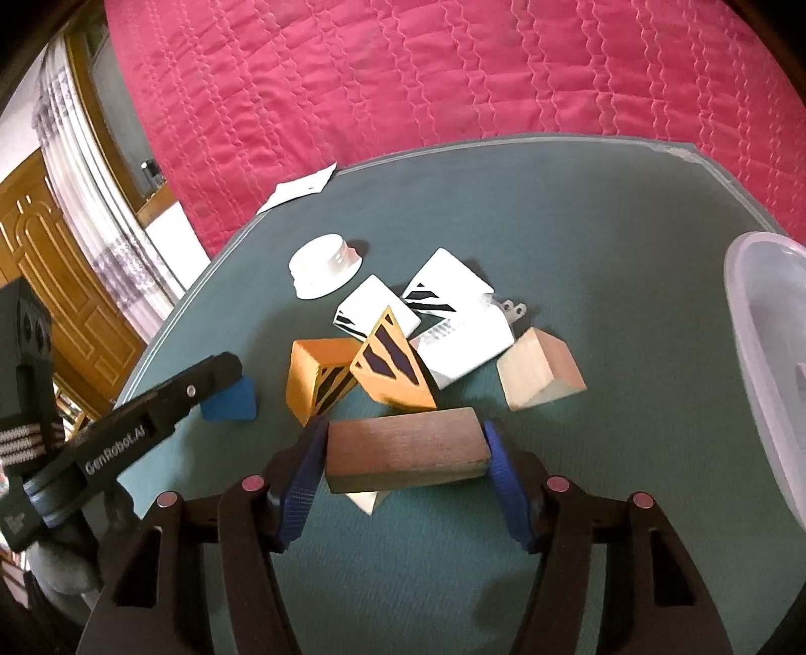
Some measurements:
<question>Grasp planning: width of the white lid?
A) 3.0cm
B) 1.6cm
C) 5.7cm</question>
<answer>C) 5.7cm</answer>
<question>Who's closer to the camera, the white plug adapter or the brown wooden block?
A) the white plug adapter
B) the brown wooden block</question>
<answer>B) the brown wooden block</answer>
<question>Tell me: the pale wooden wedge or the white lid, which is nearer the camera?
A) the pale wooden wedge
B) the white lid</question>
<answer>A) the pale wooden wedge</answer>
